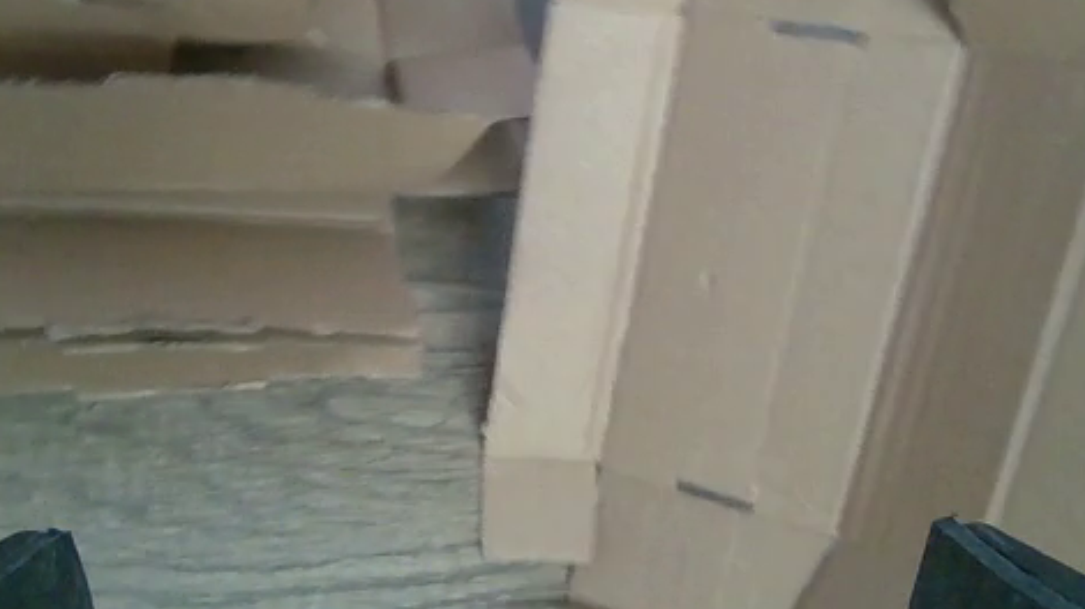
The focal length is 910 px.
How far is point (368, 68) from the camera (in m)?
0.368
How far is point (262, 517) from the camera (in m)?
0.304
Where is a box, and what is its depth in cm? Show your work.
Pixel: (813, 70)
Edge pixels: (520, 226), (1045, 320)
Size in the image = √((1045 − 520)² + (320 − 226)²) = 533 px
Physical size ≈ 17.3 cm
Distance from the camera = focal length × physical size ÷ size in the image = 910 × 17.3 ÷ 533 = 29.5 cm
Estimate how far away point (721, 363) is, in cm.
33.7
